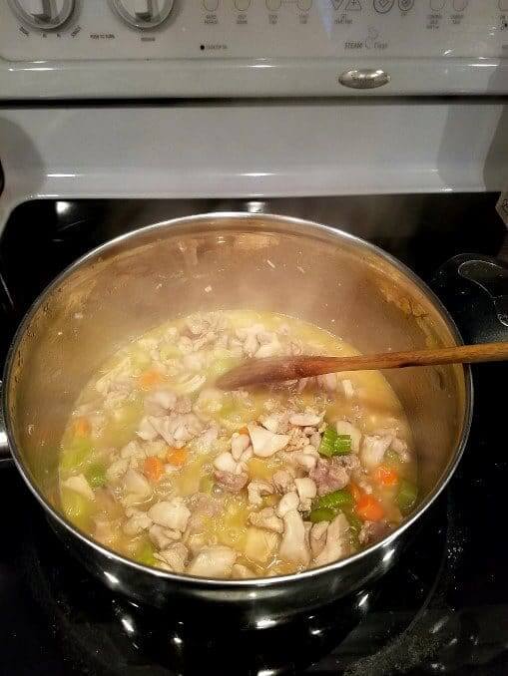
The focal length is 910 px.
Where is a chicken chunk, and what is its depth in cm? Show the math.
Location: (294, 539)
Edges: (291, 509), (297, 563)
Size in pixels = sqrt((297 - 291)**2 + (563 - 509)**2) = 54 px
Actual size ~ 3.4 cm
Depth = focal length * actual size / size in pixels = 910 * 3.4 / 54 = 57.3 cm
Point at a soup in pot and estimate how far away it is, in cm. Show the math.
Location: (236, 454)
Edges: (62, 445), (415, 463)
Size in pixels = sqrt((415 - 62)**2 + (463 - 445)**2) = 353 px
Actual size ~ 24.7 cm
Depth = focal length * actual size / size in pixels = 910 * 24.7 / 353 = 63.7 cm
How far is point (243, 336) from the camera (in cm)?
72.2
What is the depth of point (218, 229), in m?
0.65
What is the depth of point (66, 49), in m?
0.60
